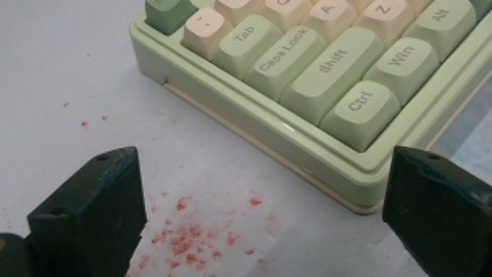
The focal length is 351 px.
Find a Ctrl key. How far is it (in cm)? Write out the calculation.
Pixel: (362, 108)
Opposite edges: (339, 139), (385, 87)
Size in pixels = √((385 − 339)² + (139 − 87)²) = 69 px
Real size ≈ 2.3 cm
Distance from the camera = focal length × real size ÷ size in pixels = 351 × 2.3 ÷ 69 = 11.7 cm
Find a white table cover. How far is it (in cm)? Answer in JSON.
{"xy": [9, 102], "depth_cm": 21.5}
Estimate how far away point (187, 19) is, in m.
0.148
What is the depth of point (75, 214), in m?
0.070
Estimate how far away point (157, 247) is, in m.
0.143
